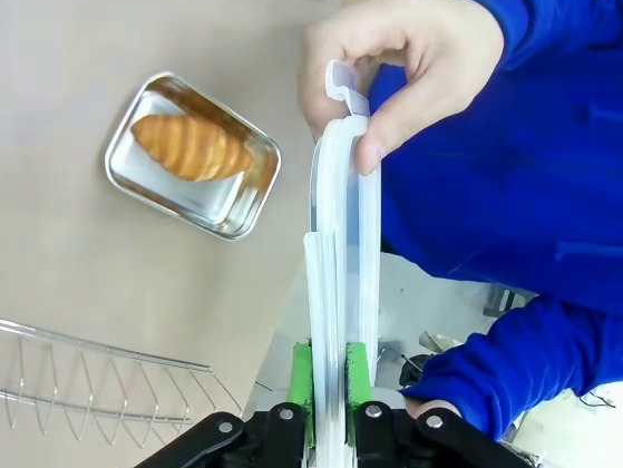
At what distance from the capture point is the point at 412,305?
2369 mm

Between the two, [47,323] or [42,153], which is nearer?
[42,153]

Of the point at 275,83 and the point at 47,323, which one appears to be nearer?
the point at 47,323

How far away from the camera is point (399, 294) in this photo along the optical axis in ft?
7.39

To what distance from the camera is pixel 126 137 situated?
39.8 centimetres

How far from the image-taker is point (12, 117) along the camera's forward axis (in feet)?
1.03

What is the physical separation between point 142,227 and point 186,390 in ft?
0.76

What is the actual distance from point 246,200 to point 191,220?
0.09m

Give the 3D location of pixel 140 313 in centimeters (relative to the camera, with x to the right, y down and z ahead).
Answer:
(-20.2, 9.4, 44.4)

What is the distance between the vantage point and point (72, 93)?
35.1 centimetres

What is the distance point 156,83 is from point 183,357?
0.34 metres

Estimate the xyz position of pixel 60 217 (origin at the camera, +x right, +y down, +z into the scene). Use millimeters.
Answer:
(-262, -19, 368)

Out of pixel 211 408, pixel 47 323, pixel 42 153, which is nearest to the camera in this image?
pixel 42 153

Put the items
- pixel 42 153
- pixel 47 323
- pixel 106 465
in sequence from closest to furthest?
pixel 42 153
pixel 47 323
pixel 106 465

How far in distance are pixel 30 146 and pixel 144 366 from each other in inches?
11.49

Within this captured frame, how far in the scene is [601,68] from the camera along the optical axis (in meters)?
0.31

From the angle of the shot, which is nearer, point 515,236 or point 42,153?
point 42,153

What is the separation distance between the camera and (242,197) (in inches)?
19.68

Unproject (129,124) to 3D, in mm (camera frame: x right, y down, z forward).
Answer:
(-195, -120, 397)

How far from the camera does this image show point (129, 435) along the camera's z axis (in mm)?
452

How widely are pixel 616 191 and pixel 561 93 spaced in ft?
0.38

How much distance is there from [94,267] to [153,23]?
0.28 meters

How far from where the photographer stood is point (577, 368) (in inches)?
15.40
